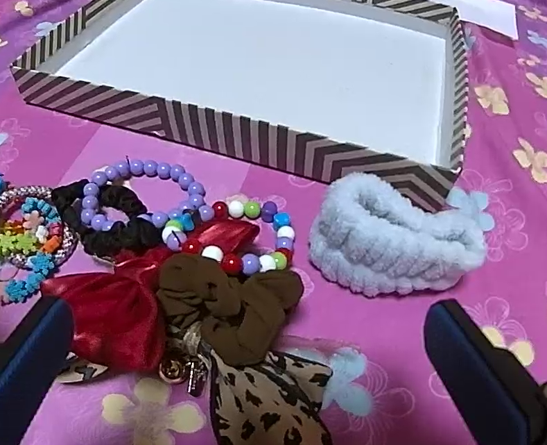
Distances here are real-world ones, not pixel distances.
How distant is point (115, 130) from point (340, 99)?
0.544 feet

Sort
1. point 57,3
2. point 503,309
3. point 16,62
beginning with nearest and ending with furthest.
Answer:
1. point 503,309
2. point 16,62
3. point 57,3

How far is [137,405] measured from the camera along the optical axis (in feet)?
0.578

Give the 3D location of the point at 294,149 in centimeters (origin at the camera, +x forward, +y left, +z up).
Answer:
(23.8, -1.2, 4.1)

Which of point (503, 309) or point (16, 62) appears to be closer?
point (503, 309)

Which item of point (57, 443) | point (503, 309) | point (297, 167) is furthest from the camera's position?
point (297, 167)

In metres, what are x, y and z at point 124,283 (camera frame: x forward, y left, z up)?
(0.174, 0.064, -0.027)

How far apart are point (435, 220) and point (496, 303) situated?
0.225 ft

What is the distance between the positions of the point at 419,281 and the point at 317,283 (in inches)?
2.06

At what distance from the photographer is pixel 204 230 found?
0.643 ft

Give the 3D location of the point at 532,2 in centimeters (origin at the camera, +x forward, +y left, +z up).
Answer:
(45.5, -37.1, 29.3)

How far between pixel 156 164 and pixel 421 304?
0.175 m

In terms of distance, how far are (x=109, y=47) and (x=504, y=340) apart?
1.252 feet

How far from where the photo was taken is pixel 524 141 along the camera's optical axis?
28.3cm

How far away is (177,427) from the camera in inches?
6.75

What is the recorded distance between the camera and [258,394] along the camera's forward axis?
0.160 m

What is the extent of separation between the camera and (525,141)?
284mm

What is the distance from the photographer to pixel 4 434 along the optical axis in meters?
0.067

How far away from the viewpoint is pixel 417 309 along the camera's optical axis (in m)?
0.208

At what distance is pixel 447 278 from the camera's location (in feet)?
0.639

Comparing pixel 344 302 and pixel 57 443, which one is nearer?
pixel 57 443

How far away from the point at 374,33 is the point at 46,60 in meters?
0.299

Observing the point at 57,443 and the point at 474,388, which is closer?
the point at 474,388
